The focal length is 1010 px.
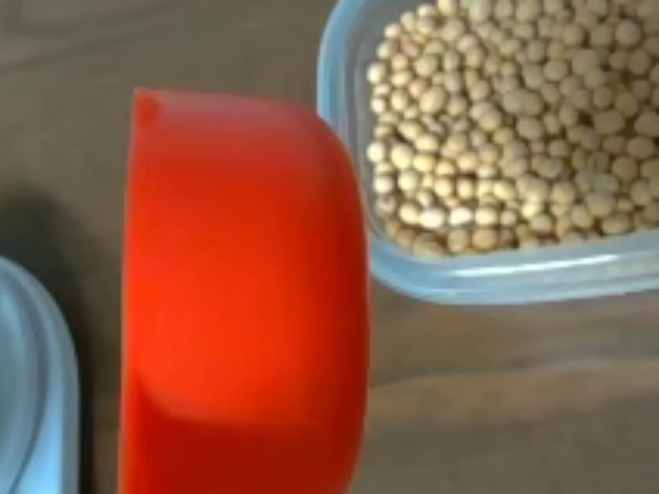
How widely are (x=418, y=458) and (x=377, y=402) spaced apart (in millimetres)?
24

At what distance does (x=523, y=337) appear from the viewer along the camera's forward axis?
0.339m

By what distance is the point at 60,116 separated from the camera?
0.459 m

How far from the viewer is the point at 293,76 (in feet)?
1.349

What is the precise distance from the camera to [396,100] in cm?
32.0

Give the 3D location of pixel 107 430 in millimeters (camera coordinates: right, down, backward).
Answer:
(-87, 72, -389)

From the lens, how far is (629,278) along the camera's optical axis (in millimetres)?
271

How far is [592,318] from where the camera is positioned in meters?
0.333

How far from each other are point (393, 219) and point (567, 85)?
0.198 feet

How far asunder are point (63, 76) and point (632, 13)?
0.258 metres

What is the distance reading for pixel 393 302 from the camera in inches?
14.22

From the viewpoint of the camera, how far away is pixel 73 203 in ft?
1.433

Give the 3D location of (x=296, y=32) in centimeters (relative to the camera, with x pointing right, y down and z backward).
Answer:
(-1.5, -8.6, -41.8)

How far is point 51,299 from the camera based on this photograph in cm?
40.7

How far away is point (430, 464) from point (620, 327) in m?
0.071

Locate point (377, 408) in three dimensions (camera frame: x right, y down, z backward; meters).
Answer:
(0.015, 0.055, -0.350)
